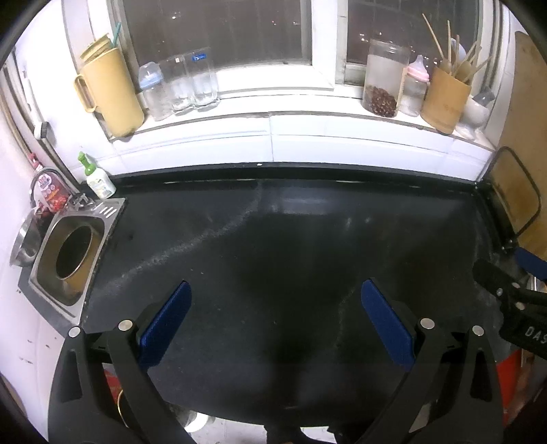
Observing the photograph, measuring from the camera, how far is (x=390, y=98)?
0.323 meters

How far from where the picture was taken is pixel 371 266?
0.362 metres

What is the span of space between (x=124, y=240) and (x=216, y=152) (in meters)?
0.320

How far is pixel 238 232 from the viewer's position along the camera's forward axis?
42.4 cm

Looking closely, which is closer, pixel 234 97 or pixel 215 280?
pixel 215 280

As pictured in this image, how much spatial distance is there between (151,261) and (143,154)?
29.0 cm

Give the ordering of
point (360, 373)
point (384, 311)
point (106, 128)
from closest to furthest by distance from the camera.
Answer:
point (384, 311) < point (360, 373) < point (106, 128)

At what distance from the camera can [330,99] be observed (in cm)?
39.5

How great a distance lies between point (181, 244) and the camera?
0.414 metres

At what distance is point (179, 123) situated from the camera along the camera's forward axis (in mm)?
399

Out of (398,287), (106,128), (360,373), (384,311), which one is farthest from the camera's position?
(106,128)

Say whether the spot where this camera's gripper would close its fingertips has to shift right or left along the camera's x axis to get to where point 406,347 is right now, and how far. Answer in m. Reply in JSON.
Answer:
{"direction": "right", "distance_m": 0.052}

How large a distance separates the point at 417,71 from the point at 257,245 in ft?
1.663

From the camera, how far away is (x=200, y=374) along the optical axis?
0.267 metres

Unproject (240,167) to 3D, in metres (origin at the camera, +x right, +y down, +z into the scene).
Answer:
(-0.080, -0.127, 0.483)

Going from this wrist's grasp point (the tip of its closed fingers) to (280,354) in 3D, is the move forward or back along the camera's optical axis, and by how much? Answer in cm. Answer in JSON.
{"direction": "forward", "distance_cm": 15.6}

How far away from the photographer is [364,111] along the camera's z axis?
365mm

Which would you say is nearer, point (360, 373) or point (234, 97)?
point (360, 373)

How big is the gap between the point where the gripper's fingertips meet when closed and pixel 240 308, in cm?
24.1

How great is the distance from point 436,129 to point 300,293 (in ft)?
1.529

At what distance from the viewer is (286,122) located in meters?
0.393

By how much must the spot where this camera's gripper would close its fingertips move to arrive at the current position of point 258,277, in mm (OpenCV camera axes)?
(-27, 65, 235)

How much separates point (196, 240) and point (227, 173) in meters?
0.183

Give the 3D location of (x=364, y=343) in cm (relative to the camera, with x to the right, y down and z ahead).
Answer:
(15.0, 20.2, 28.3)

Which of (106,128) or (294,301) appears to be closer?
(294,301)

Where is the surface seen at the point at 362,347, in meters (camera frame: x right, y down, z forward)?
(0.144, 0.207, 0.280)

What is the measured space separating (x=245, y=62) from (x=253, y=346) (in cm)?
55.3
